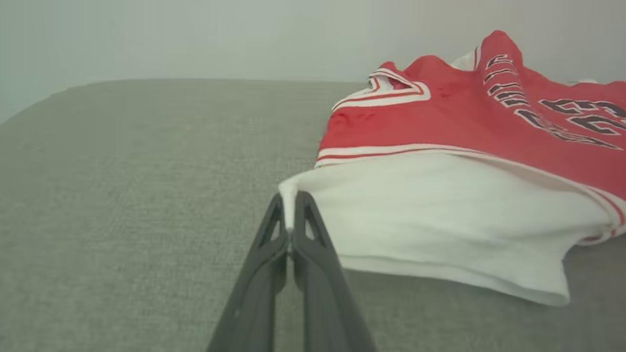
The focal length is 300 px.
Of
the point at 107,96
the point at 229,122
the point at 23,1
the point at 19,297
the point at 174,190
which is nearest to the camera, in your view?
the point at 19,297

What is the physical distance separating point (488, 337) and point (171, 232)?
159 mm

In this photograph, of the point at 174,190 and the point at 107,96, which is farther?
the point at 107,96

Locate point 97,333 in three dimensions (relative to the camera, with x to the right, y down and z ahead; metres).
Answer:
(-0.093, 0.068, 0.117)

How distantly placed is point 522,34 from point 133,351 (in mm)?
610

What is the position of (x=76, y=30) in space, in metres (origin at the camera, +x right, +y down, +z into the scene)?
(-0.397, -0.248, 0.478)

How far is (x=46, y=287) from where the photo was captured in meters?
0.132

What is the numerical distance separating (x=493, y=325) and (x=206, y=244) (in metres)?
0.138

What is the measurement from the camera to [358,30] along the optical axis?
19.12 inches

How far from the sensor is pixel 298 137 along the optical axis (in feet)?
0.775

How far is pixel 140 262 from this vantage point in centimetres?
14.4

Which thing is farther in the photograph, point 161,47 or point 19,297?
point 161,47

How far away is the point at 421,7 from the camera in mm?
465

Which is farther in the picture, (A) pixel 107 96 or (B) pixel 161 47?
(B) pixel 161 47

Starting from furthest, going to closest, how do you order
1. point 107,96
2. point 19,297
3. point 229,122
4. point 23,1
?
point 23,1
point 107,96
point 229,122
point 19,297

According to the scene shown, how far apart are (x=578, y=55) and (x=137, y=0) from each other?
2.282 ft

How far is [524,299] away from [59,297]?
0.218 m

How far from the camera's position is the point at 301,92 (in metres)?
0.312

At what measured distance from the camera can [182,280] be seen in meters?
0.137

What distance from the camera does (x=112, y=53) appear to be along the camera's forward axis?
0.501 metres

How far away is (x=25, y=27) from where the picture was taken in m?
0.471

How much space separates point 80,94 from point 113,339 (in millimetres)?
317

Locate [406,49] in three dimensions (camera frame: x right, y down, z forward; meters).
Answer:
(0.148, -0.200, 0.499)
